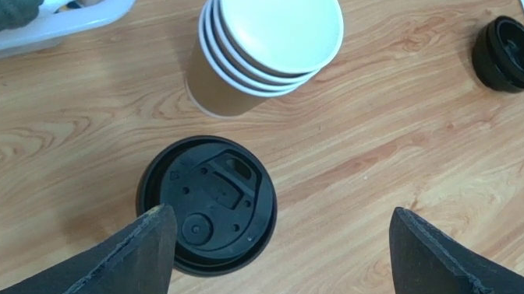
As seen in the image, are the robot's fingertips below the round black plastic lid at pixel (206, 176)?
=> yes
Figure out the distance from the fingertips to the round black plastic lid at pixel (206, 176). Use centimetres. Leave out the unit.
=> 16.6
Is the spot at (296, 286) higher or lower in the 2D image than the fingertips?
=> lower
